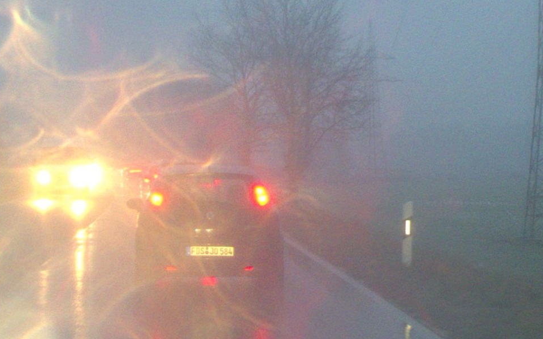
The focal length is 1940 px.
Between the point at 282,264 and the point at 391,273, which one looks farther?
the point at 391,273

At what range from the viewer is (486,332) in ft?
53.4

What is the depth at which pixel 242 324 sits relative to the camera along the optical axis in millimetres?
20429

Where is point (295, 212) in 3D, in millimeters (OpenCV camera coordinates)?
(253, 460, 20643)

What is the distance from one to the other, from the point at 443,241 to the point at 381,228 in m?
0.82

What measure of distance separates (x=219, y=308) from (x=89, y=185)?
57.0 meters

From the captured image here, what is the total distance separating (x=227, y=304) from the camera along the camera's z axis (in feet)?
66.9

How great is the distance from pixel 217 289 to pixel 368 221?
16.0 ft

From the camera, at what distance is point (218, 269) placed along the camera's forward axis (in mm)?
20462

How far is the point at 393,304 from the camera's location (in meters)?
24.8

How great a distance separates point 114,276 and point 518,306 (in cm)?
425

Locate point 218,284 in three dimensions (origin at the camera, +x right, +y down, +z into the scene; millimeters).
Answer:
(-554, 1200, 20413)

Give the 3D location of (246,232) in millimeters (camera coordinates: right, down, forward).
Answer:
(-271, 658, 20474)

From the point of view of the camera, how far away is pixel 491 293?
67.4 feet

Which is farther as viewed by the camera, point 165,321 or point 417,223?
point 417,223

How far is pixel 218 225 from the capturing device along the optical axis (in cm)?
2048

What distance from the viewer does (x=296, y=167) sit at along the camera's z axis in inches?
812

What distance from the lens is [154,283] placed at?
20.5 meters

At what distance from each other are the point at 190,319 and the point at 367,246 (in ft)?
16.2

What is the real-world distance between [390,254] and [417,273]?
0.46 m

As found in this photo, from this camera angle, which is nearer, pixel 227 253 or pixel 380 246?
pixel 227 253
